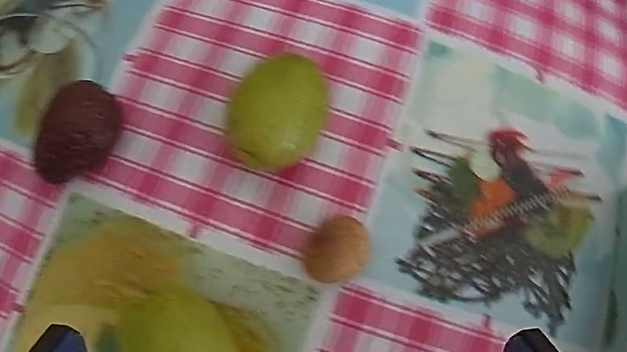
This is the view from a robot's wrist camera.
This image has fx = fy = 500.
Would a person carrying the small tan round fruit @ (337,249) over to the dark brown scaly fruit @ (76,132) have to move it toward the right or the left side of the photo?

Left

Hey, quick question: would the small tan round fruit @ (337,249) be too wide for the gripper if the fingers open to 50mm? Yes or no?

No

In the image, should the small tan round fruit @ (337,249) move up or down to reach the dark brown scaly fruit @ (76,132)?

Up

